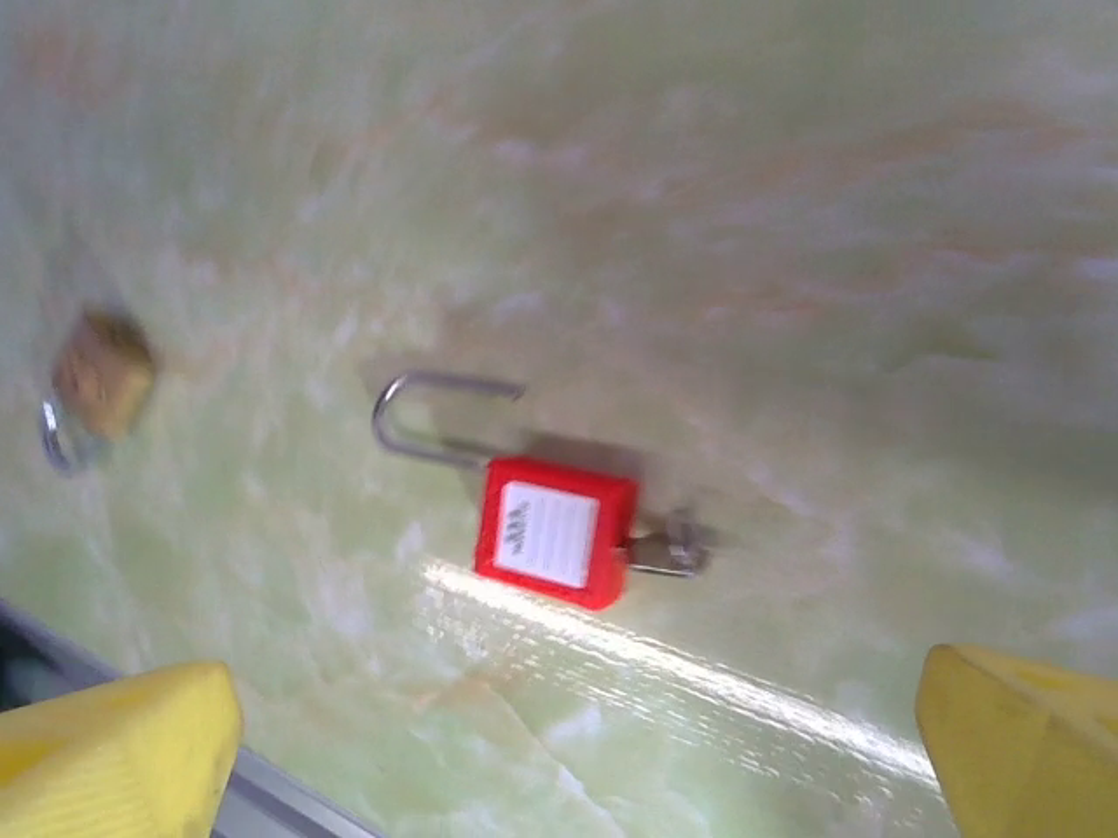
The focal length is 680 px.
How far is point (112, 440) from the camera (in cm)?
31.6
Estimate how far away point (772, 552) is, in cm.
20.1
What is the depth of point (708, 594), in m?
0.208
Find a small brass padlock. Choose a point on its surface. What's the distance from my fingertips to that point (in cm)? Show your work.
Where the fingertips would meet: at (576, 686), depth ~ 9.3 cm
Small brass padlock: at (102, 379), depth ~ 29.5 cm
Forward = object depth - fingertip depth = 29.5 - 9.3 = 20.2 cm
Right of the fingertips ~ -20.4 cm
Down from the fingertips ~ -5.4 cm
Total distance = sqrt(forward**2 + right**2 + down**2) = sqrt(20.2**2 + (-20.4)**2 + (-5.4)**2) = 29.2 cm
